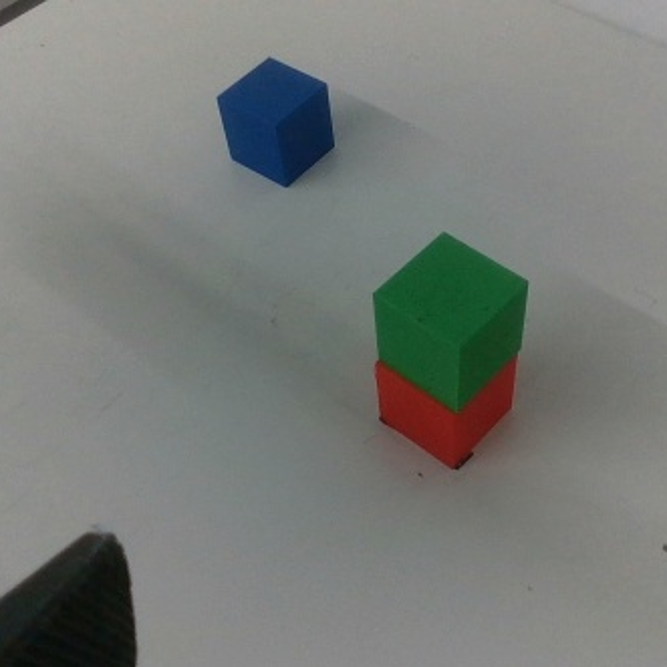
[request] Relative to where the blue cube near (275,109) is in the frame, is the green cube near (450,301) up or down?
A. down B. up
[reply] A
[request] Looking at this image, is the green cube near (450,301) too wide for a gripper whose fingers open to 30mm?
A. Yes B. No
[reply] A
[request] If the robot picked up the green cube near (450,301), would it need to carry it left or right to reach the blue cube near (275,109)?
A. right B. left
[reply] B
